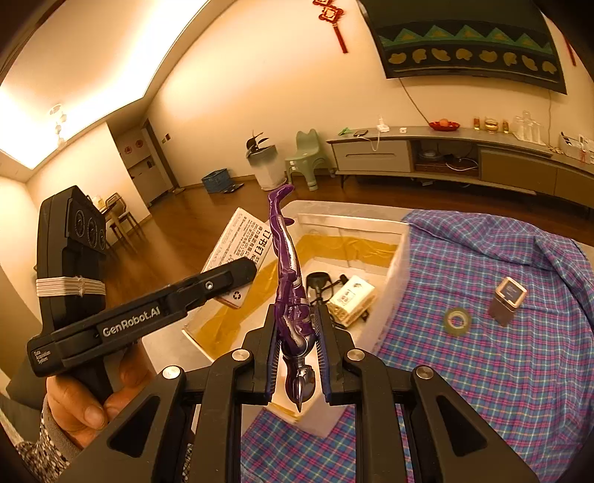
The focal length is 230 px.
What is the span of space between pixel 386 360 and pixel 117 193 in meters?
4.570

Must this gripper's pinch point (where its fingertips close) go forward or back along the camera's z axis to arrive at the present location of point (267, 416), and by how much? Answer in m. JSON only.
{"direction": "forward", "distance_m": 0.135}

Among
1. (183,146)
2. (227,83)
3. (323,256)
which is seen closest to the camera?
(323,256)

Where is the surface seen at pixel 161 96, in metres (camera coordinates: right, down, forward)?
(-2.529, -2.906, 2.960)

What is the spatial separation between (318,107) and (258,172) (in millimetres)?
951

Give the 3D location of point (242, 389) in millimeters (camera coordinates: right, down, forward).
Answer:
(-18, 46, 66)

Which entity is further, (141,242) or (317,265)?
(141,242)

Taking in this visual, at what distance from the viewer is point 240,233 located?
0.169 metres

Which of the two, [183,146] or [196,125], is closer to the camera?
[196,125]

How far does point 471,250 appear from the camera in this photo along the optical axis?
368mm

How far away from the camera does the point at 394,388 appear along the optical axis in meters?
0.063

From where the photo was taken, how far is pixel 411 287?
14.32 inches

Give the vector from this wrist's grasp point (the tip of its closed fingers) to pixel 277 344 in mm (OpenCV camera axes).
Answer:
(-10, 3, -37)

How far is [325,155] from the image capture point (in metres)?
2.039

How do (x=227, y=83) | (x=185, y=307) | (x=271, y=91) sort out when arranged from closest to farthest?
(x=185, y=307)
(x=271, y=91)
(x=227, y=83)

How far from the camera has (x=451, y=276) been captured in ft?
1.133

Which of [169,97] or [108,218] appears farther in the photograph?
[169,97]

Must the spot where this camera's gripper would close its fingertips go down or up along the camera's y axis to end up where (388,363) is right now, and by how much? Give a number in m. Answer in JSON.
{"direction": "down", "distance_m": 0.119}

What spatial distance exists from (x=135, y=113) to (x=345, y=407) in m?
5.565

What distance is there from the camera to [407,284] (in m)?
0.363

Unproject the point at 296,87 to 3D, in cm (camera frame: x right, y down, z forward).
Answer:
(-0.7, -153.1, 172.9)

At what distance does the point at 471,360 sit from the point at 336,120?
2.019 meters

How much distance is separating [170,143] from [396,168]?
14.486ft

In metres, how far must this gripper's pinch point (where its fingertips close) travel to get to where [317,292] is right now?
0.272

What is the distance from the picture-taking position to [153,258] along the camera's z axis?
217.5cm

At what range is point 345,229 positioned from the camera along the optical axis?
39.6 cm

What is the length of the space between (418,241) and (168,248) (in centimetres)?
243.4
